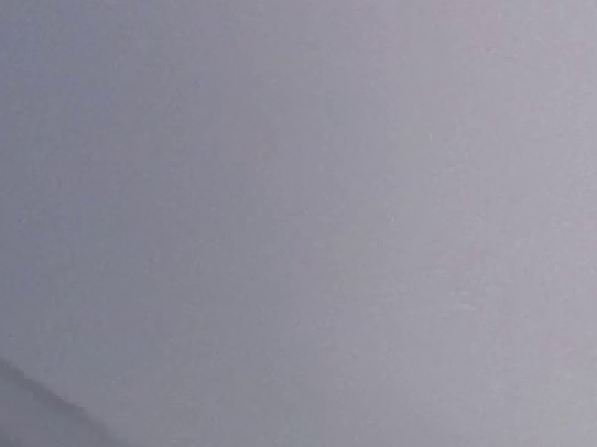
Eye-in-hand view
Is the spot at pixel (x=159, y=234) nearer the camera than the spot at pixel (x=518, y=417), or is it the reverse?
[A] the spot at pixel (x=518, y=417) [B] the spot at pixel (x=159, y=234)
A
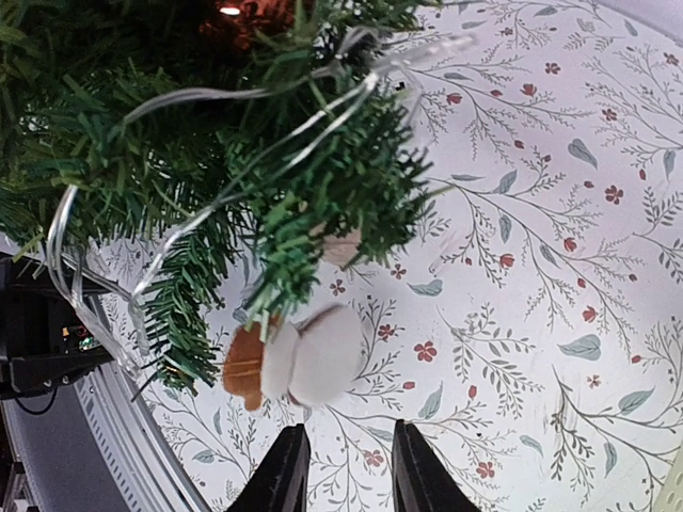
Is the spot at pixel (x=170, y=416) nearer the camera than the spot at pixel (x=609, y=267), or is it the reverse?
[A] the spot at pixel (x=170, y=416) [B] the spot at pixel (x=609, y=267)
B
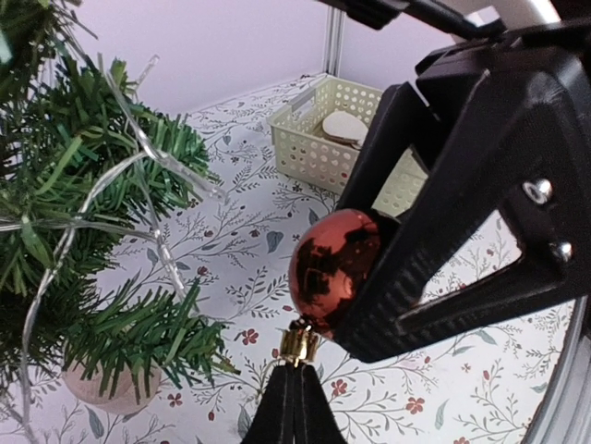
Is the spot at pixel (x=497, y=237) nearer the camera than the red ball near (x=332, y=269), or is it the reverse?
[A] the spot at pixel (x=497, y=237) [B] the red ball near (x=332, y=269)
B
